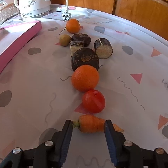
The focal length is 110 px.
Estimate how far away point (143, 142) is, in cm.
12.6
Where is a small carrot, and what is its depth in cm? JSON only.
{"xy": [90, 126], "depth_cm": 11.9}
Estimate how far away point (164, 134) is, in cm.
13.2
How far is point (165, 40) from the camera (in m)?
0.275
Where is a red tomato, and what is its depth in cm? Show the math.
Location: (93, 100)
Edges: (85, 92), (102, 110)
Size in pixels = sqrt((102 - 85)^2 + (110 - 92)^2) = 25 px
Actual size ≈ 3.2 cm
Distance from the camera = focal length * actual size / size in pixels = 110 * 3.2 / 25 = 14.1 cm
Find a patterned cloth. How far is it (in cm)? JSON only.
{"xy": [143, 94], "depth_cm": 17.3}
